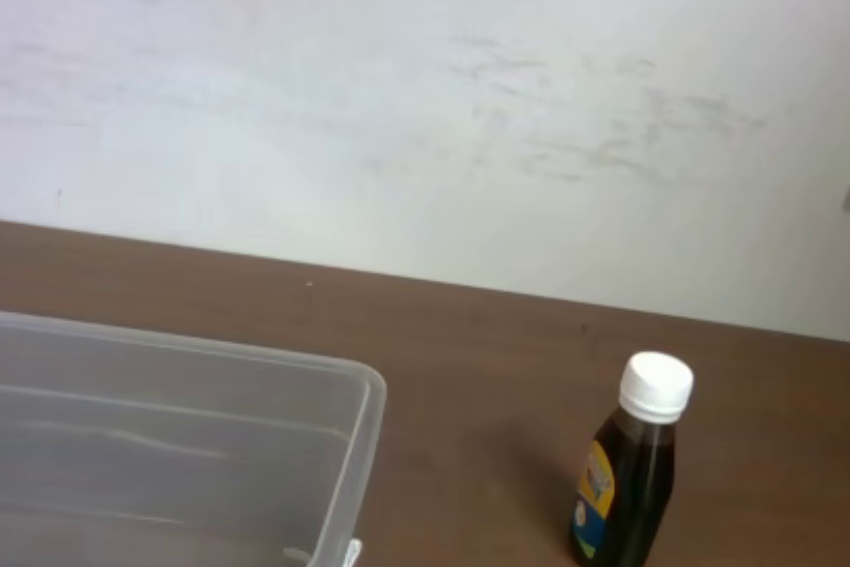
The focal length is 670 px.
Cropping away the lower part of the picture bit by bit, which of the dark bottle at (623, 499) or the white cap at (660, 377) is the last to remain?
the white cap

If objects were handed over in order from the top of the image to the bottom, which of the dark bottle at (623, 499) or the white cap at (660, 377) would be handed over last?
the dark bottle

